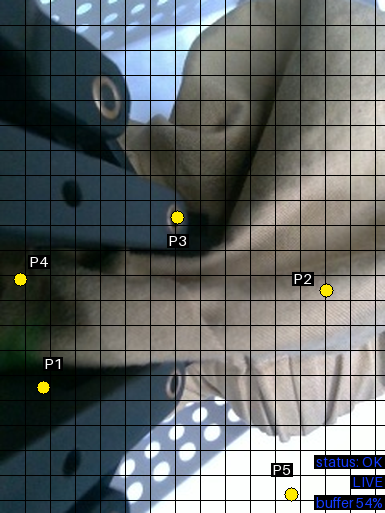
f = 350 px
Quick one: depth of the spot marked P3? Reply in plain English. The camera sees the spot marked P3 at a depth of 83 millimetres.
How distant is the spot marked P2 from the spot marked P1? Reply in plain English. Taking depth into account, the spot marked P1 and the spot marked P2 are 59 millimetres apart.
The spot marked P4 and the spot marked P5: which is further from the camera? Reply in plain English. For the spot marked P4 versus the spot marked P5, the deeper object is the spot marked P5.
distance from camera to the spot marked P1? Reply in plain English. The depth at the spot marked P1 is 63 millimetres.
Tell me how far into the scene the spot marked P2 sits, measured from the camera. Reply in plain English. Relative to the camera, the spot marked P2 sits at a depth of 74 millimetres.
